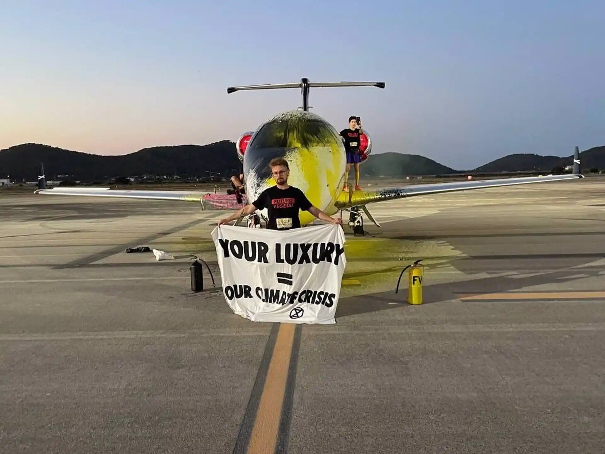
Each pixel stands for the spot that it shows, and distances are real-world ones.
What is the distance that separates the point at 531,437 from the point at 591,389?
1.15 meters

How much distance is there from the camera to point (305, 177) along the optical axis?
8.81 meters

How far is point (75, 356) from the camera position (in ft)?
17.7

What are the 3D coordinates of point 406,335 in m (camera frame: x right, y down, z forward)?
(1.19, 1.24, 5.83)

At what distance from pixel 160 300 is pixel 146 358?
2533 millimetres

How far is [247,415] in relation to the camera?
3.95 m

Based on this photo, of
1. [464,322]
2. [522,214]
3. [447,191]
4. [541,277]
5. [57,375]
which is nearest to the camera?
[57,375]

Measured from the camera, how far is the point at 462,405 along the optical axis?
406 cm

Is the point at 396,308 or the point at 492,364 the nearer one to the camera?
the point at 492,364

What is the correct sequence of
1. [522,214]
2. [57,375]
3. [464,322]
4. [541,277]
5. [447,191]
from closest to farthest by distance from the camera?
[57,375], [464,322], [541,277], [447,191], [522,214]

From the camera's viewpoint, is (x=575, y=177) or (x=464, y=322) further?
(x=575, y=177)

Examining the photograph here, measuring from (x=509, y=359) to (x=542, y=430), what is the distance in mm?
1439

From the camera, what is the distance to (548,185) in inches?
2293

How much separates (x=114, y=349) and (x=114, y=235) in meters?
11.9

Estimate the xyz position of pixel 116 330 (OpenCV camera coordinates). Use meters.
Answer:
(-2.29, 1.28, 6.28)

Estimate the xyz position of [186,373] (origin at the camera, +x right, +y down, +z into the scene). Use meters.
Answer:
(-1.10, 1.39, 4.84)

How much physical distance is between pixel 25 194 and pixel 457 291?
59134mm

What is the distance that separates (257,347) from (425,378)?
1.86 meters

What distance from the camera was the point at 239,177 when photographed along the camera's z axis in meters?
13.3

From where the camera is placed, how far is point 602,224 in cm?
1658

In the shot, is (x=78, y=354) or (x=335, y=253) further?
(x=335, y=253)

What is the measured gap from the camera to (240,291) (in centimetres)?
690

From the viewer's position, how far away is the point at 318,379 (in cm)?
465
